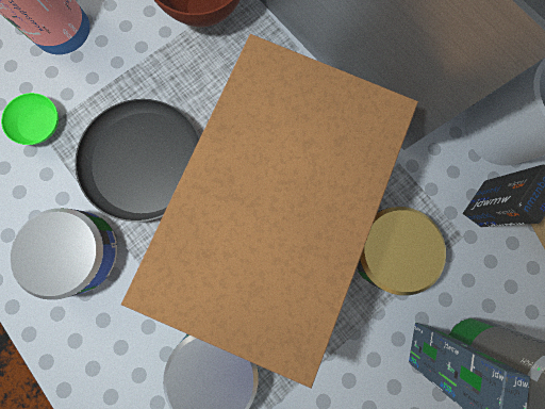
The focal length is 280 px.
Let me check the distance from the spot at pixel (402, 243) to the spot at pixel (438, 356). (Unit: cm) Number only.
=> 10.1
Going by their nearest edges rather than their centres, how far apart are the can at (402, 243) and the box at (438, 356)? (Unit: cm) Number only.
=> 3.7
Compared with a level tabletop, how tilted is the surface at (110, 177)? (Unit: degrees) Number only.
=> 0
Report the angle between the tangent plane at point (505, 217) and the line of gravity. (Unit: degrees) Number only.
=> 0
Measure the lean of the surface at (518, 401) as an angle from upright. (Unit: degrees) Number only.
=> 90
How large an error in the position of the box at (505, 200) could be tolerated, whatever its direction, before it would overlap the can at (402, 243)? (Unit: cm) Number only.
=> 5.1
